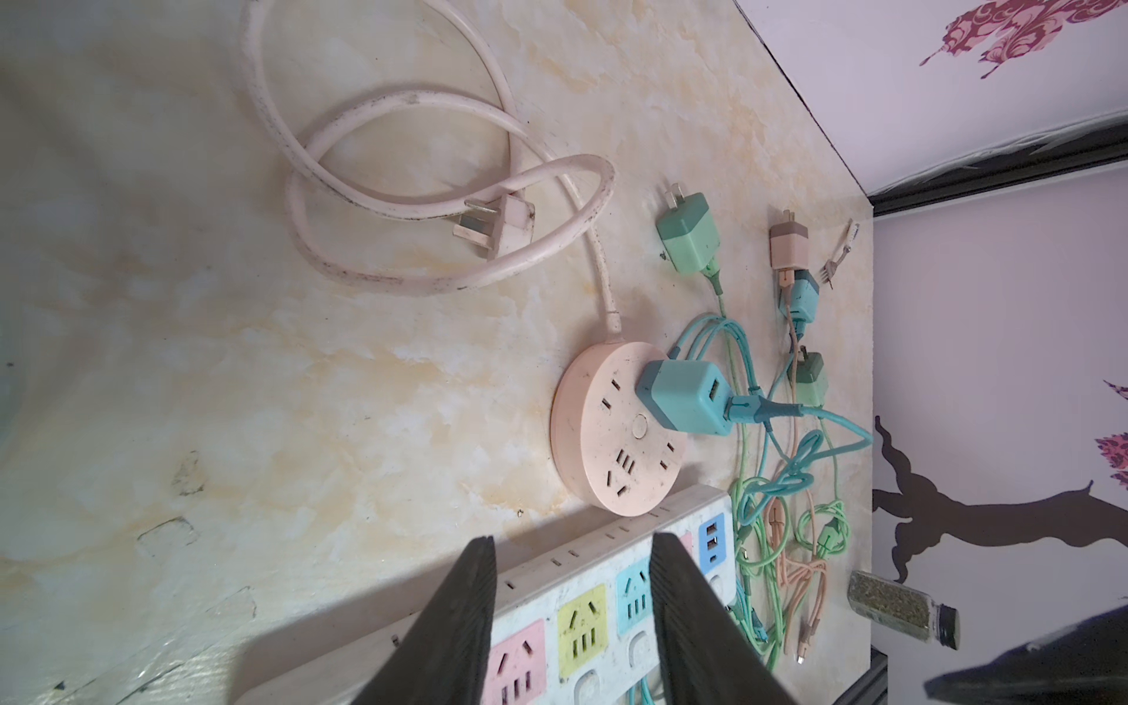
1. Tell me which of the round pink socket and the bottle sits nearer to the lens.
Comparing the round pink socket with the bottle, the nearer to the camera is the round pink socket.
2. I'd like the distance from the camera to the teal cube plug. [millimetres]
The teal cube plug has a depth from the camera of 218 mm.
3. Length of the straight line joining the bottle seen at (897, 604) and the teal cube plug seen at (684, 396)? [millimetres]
The actual distance between the bottle and the teal cube plug is close to 547 mm.
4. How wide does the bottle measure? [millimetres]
The width of the bottle is 54 mm.
